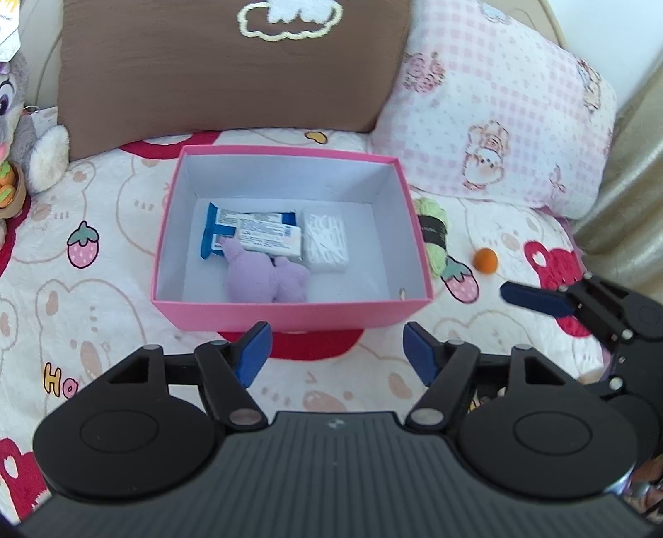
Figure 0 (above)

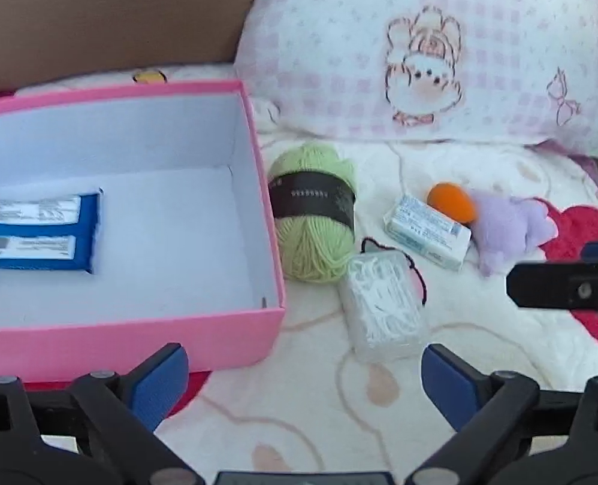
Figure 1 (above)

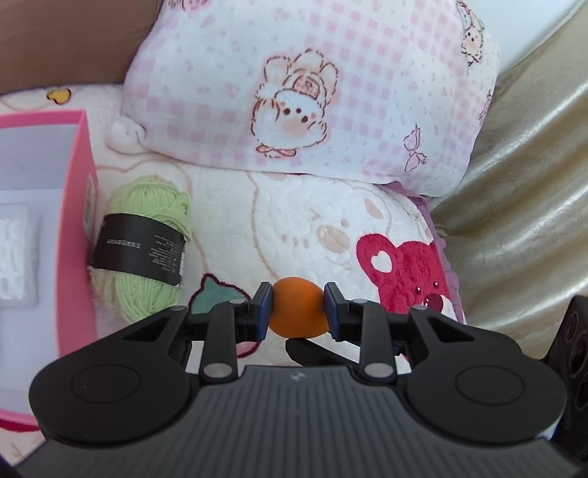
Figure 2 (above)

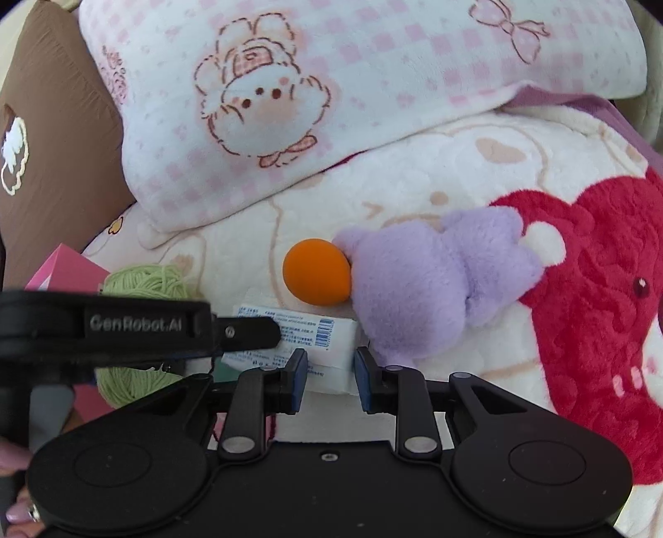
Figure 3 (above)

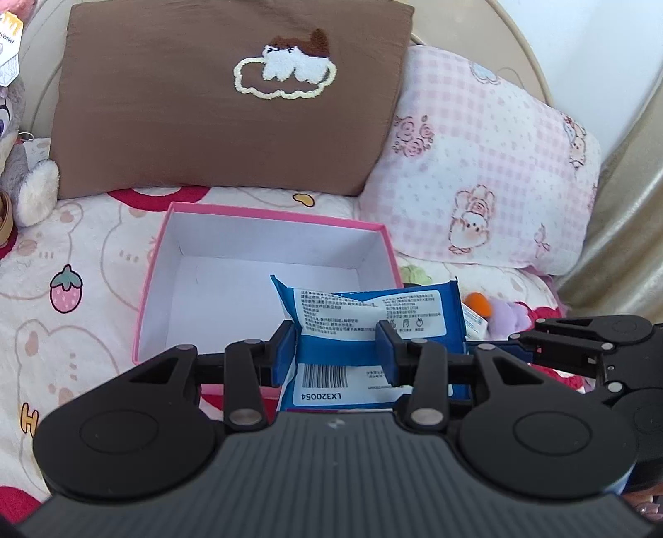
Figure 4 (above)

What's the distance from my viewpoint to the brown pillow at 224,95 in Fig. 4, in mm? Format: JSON {"answer_mm": 390}
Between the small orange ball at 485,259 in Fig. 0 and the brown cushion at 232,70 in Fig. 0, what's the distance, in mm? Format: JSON {"answer_mm": 492}
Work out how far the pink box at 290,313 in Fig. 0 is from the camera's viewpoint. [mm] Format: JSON {"answer_mm": 291}
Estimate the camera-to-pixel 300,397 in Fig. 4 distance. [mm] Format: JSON {"answer_mm": 143}
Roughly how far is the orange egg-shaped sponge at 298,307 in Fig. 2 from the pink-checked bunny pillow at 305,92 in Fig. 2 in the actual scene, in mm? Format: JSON {"answer_mm": 239}
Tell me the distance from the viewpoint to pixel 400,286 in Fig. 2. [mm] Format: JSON {"answer_mm": 346}
